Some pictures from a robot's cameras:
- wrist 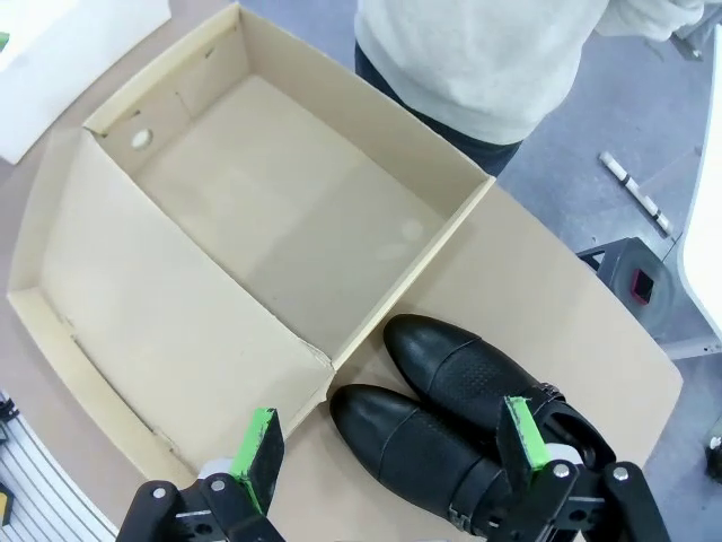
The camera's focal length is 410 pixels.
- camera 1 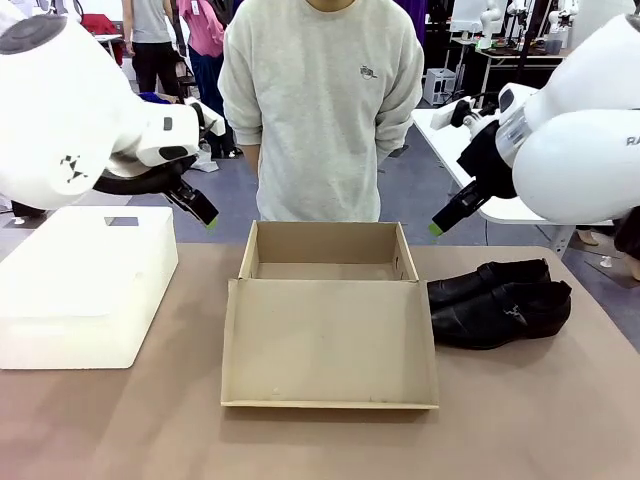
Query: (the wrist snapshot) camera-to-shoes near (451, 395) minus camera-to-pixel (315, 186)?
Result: About -82 mm
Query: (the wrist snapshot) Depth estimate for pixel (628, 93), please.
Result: About 1444 mm
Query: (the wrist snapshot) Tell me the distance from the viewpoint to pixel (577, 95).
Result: About 1436 mm
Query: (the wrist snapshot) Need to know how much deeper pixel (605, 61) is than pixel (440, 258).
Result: About 1071 mm
